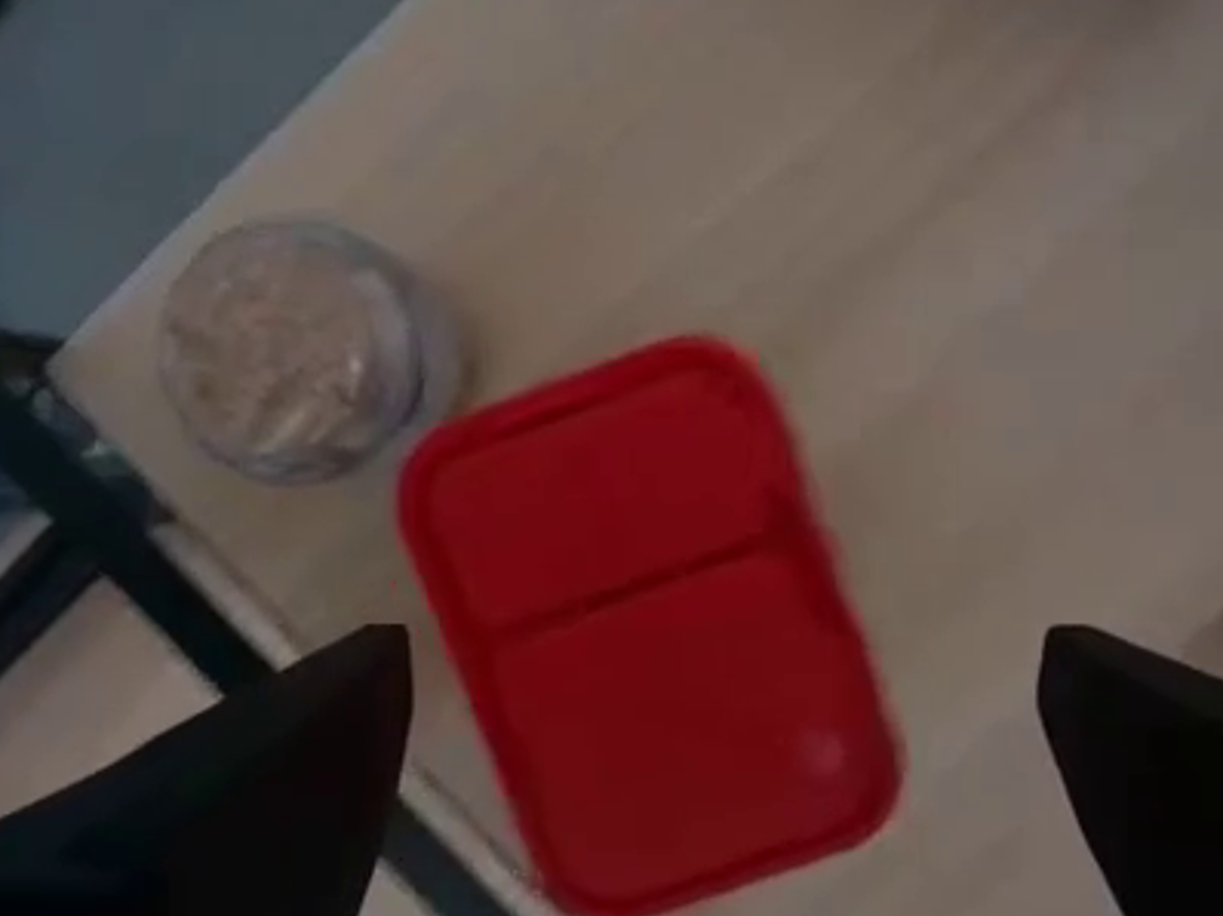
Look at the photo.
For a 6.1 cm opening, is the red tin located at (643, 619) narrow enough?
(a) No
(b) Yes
(b) Yes
